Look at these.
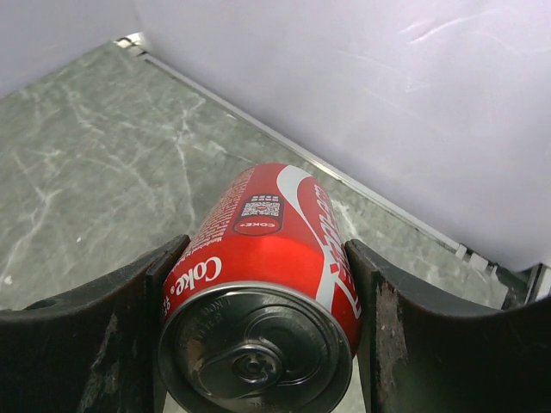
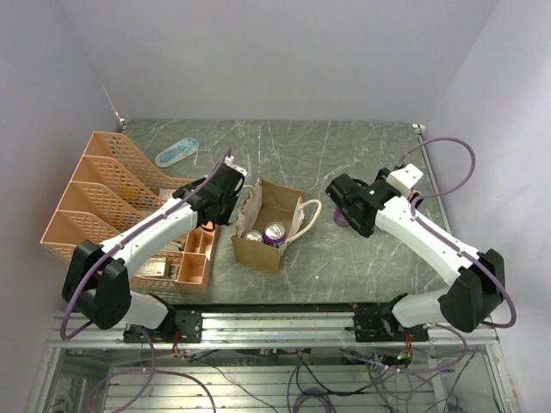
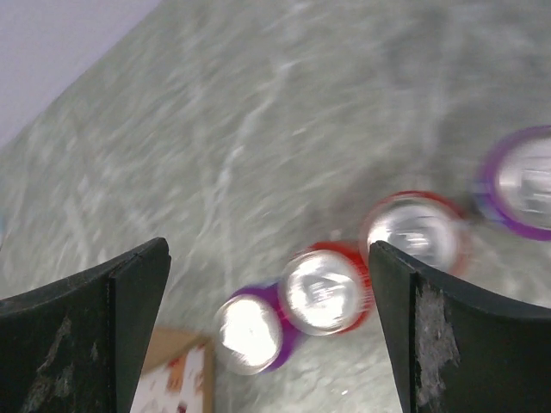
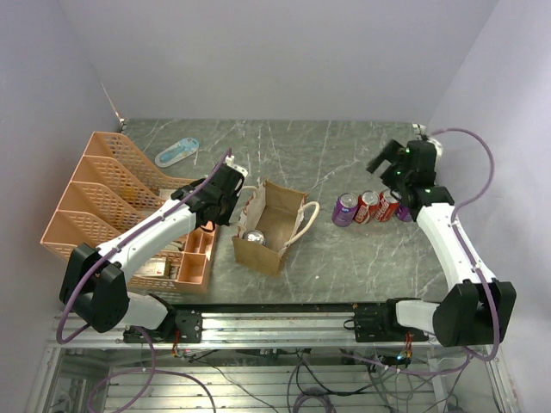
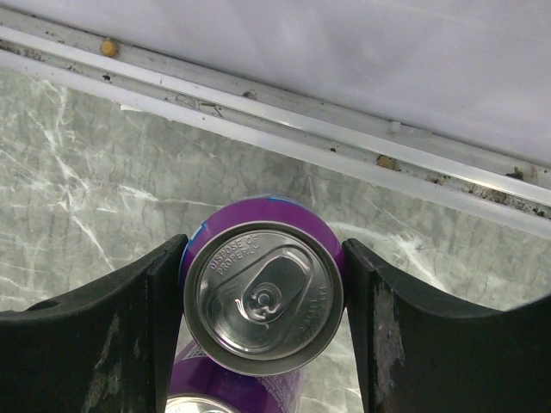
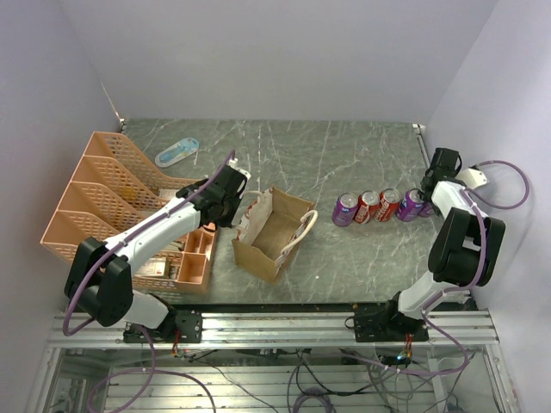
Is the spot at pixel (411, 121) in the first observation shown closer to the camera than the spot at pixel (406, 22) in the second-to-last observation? no
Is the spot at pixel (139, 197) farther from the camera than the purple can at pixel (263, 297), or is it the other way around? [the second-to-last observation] the spot at pixel (139, 197)
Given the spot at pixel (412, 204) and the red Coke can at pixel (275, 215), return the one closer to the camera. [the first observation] the red Coke can at pixel (275, 215)
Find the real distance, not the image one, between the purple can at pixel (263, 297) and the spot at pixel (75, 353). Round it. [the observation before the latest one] 0.06 meters
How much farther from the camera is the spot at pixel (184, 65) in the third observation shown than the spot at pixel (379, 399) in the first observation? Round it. 0.33 meters
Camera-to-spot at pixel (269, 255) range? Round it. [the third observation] 0.37 meters
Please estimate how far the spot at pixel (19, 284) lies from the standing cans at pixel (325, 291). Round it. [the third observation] 0.57 meters
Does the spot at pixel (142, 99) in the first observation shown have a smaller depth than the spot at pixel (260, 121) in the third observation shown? no
